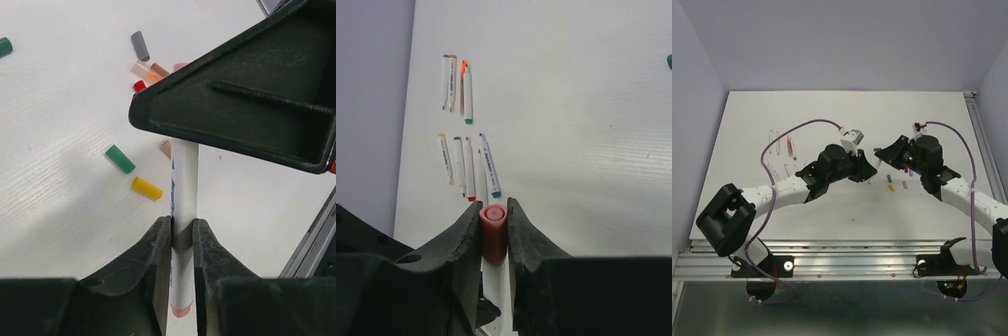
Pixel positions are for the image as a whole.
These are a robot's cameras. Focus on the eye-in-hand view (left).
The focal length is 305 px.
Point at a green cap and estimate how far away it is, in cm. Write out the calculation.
Pixel: (119, 158)
Endpoints: (108, 148), (131, 171)
Size in the image = √((131 − 108)² + (171 − 148)²) = 33 px
Physical size ≈ 3.1 cm
Distance from the camera = focal length × physical size / size in the image = 305 × 3.1 / 33 = 28.7 cm
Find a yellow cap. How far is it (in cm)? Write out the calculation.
Pixel: (146, 188)
Endpoints: (132, 182), (161, 196)
Size in the image = √((161 − 132)² + (196 − 182)²) = 32 px
Physical size ≈ 3.3 cm
Distance from the camera = focal length × physical size / size in the image = 305 × 3.3 / 32 = 31.5 cm
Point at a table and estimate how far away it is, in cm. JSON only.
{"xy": [29, 108], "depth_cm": 26.4}
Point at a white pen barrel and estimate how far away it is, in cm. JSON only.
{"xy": [184, 183], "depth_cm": 13.8}
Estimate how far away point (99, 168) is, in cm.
28.8
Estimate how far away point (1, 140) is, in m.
0.24
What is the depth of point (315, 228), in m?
0.47
